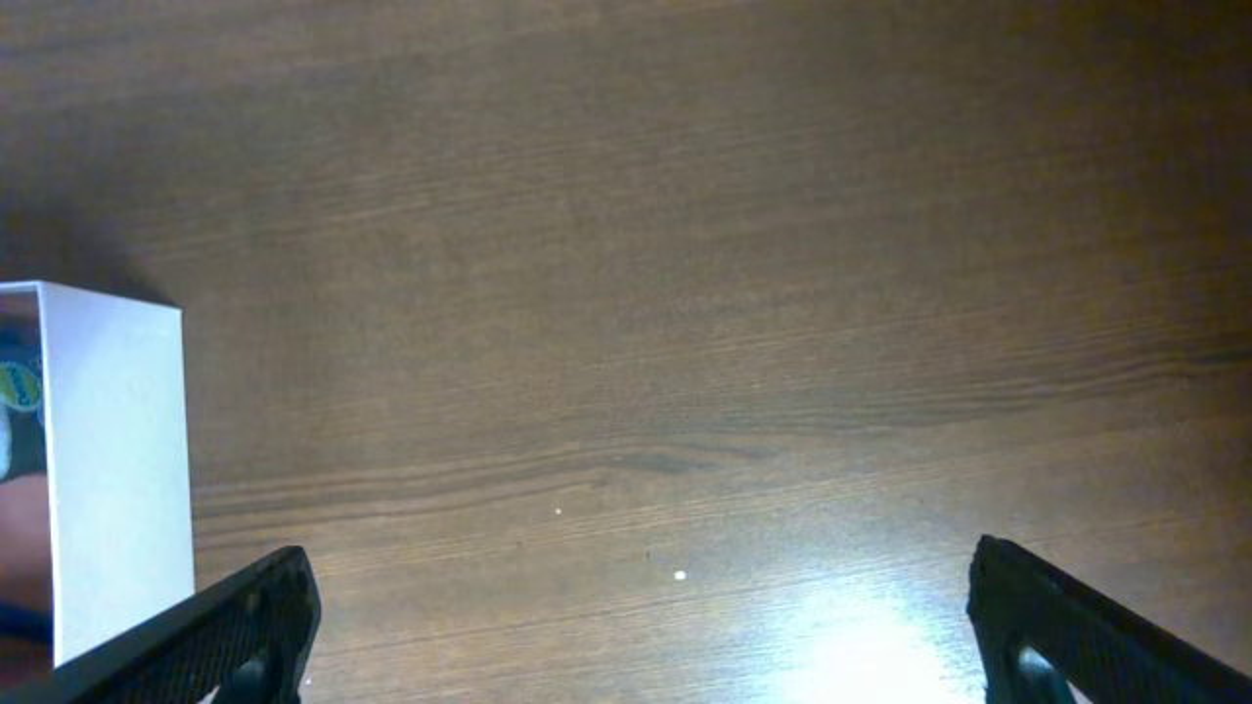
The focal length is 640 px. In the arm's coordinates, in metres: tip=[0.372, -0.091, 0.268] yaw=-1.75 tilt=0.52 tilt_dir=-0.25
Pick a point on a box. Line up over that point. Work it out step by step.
Box: at (110, 339)
Where the gripper would land: (603, 453)
Offset right in the picture ≈ -0.244 m
Offset up in the picture ≈ 0.059 m
Picture right, in the arm's axes = (cos(yaw), sin(yaw)) = (cos(-1.75), sin(-1.75)) = (-0.178, -0.984)
Picture up, in the arm's axes = (-sin(yaw), cos(yaw)) = (0.984, -0.178)
Move = offset right × picture right + offset up × picture up = -0.244 × (-0.178, -0.984) + 0.059 × (0.984, -0.178) = (0.101, 0.230) m
Goal = tip + move = (0.372, -0.091) + (0.101, 0.230) = (0.473, 0.139) m
Length of the move = √(0.101² + 0.230²) = 0.251 m
Lined up to begin with (within 0.02 m)? 0.251 ≥ 0.02, so no
